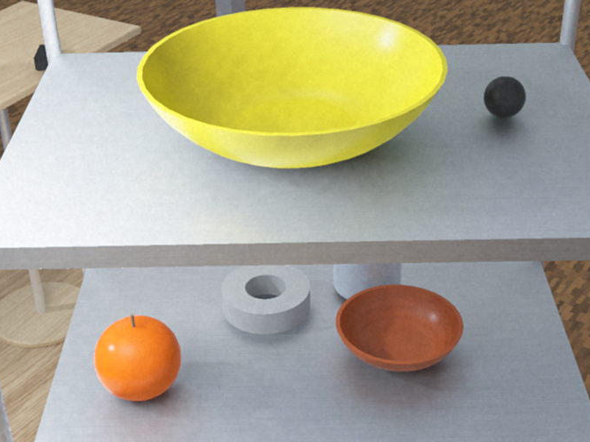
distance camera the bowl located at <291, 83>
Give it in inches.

26.3 in

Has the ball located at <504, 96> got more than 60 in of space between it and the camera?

no

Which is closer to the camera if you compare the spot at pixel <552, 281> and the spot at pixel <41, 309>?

the spot at pixel <41, 309>

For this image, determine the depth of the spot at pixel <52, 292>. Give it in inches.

44.8 in

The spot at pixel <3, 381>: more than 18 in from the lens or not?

yes

